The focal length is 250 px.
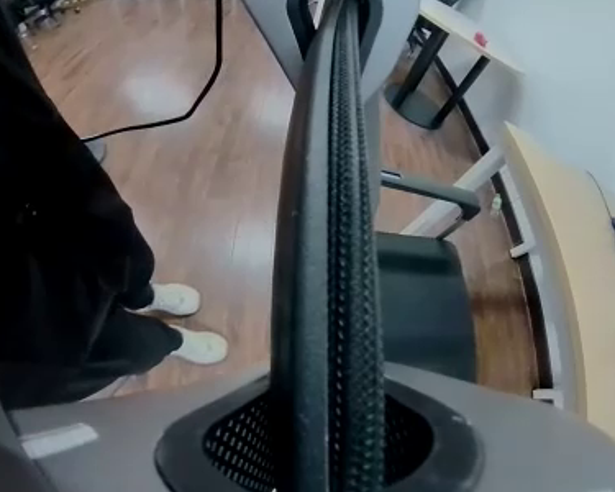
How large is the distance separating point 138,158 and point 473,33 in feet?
6.79

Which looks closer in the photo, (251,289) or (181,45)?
(251,289)

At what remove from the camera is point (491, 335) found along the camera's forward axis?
1160 mm

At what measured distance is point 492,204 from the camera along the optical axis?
1.52 m

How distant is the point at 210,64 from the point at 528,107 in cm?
235.6

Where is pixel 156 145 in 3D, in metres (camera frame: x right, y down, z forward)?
(-0.820, -0.532, 1.172)

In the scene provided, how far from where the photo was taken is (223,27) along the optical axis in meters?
1.73

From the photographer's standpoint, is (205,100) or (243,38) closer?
(205,100)

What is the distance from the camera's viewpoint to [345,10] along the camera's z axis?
0.09 meters

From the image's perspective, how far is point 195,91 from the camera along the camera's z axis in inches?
53.60

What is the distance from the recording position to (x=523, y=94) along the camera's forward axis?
4.157ft

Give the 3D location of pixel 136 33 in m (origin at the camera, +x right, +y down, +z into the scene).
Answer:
(-1.559, -1.849, 1.533)

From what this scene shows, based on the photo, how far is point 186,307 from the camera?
3.019ft

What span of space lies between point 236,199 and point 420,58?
1.69 metres

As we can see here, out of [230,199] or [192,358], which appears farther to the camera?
[230,199]

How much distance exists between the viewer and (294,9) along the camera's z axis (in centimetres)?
9.9

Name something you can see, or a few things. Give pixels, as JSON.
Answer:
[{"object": "chair seat", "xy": [427, 307]}]

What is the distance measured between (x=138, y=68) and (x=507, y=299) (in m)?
2.99
